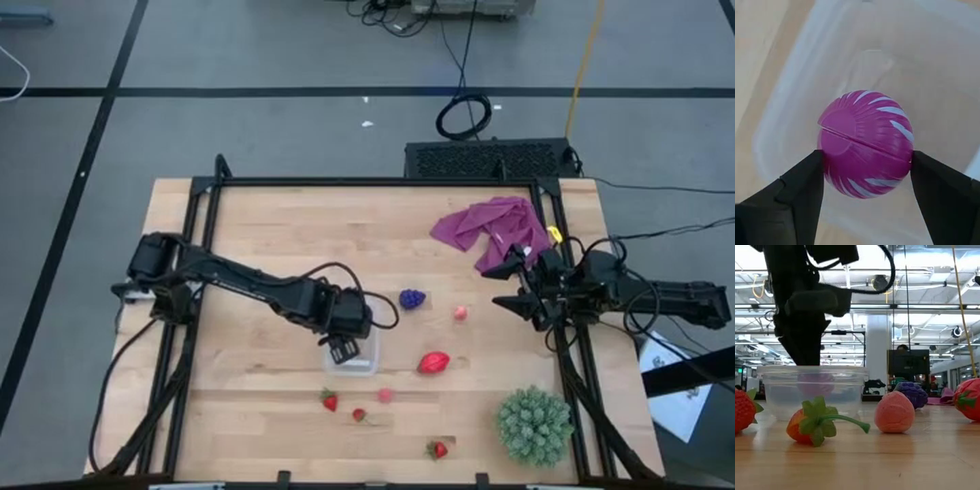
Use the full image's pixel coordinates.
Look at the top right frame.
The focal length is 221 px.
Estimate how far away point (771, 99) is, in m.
0.16
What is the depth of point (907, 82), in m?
0.15
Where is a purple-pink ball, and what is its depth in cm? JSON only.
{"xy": [866, 144], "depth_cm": 9.5}
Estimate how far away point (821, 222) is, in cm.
16.7
